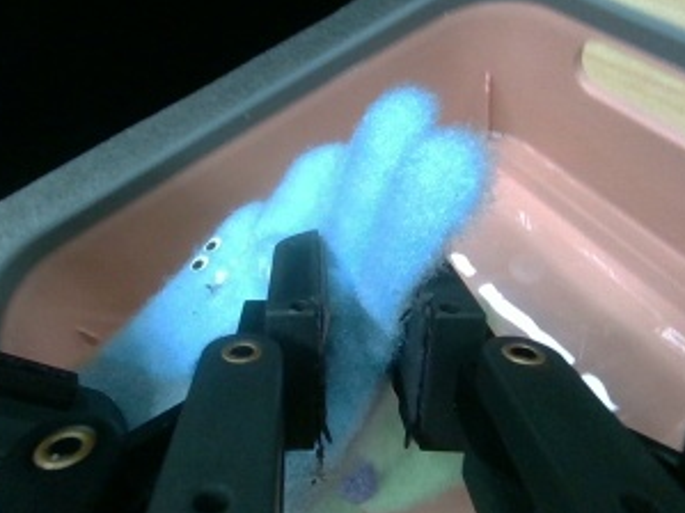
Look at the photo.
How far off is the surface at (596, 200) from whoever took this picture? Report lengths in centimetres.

24 cm

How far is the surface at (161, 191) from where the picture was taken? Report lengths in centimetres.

21 cm

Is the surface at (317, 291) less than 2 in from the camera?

no

